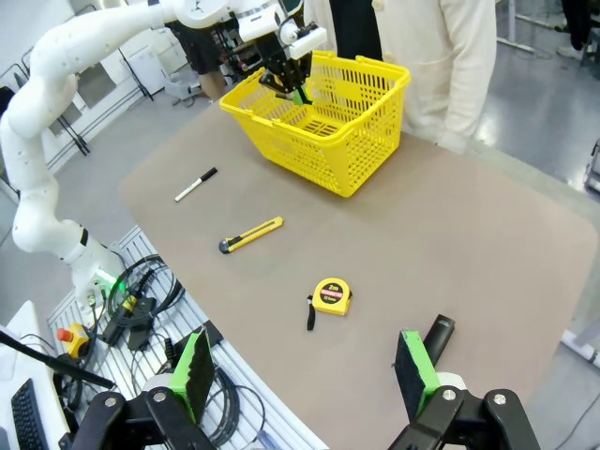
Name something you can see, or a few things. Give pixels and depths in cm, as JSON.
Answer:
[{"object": "stapler", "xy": [438, 334], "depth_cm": 44.0}]

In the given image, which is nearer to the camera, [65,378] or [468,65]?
[468,65]

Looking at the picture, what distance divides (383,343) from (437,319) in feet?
0.299

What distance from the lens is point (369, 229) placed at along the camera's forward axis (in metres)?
0.626

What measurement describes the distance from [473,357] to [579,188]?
1.808 m

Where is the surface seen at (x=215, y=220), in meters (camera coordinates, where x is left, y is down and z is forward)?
(0.194, -0.027, 0.763)

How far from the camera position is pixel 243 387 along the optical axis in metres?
0.659

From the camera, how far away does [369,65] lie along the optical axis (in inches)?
24.81

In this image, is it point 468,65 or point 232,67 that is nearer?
point 468,65

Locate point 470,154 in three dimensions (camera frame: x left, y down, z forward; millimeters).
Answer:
(-1005, -462, 1801)

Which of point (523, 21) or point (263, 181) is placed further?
point (523, 21)

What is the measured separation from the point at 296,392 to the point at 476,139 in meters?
1.991

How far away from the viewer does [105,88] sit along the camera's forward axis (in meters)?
3.719

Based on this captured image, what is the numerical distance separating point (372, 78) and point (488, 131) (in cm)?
169.2

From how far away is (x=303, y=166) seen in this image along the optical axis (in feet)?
2.248

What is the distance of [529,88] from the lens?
207.2 cm

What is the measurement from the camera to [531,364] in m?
0.398

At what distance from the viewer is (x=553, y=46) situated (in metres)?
2.362
